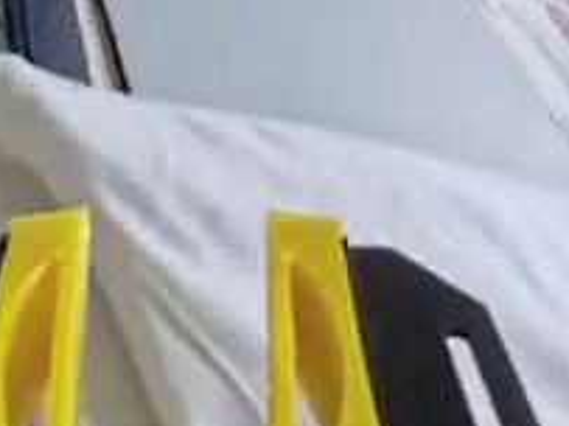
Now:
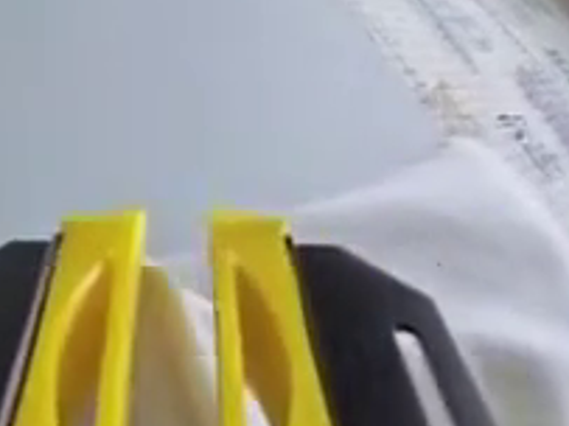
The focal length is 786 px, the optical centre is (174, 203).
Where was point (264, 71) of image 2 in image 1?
[453, 61]
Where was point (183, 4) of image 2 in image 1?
[405, 11]
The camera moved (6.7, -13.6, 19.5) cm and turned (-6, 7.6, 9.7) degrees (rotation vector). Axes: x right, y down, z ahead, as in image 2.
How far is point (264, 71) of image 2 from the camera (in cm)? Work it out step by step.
Match in image 1: (453, 61)
Lens distortion: too large to triangulate
Depth ≈ 41.0 cm
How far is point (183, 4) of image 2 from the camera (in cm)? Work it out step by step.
Match in image 1: (405, 11)
Lens distortion: too large to triangulate
Depth ≈ 41.8 cm
